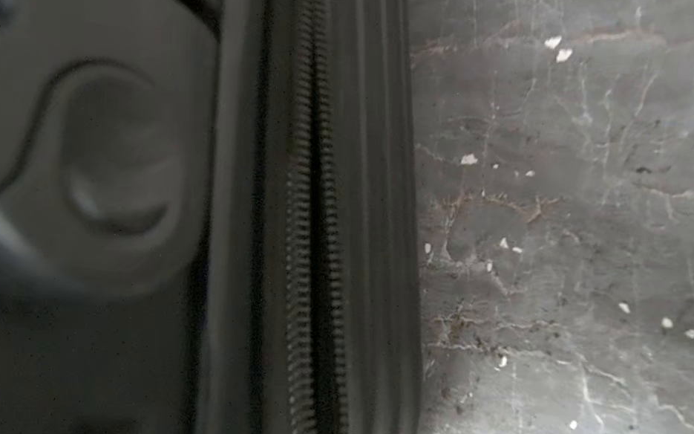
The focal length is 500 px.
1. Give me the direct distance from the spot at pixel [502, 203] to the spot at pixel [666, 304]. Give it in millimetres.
67 millimetres or so.
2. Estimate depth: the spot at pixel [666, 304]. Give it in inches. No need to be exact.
Its depth is about 6 inches.
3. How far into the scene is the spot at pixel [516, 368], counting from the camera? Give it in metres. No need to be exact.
0.18 metres.
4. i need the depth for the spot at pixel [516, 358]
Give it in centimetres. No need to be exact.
18 centimetres from the camera.
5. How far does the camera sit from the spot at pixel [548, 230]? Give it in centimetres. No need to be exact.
Around 19 centimetres.
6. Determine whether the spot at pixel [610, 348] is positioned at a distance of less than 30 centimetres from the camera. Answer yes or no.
Yes.
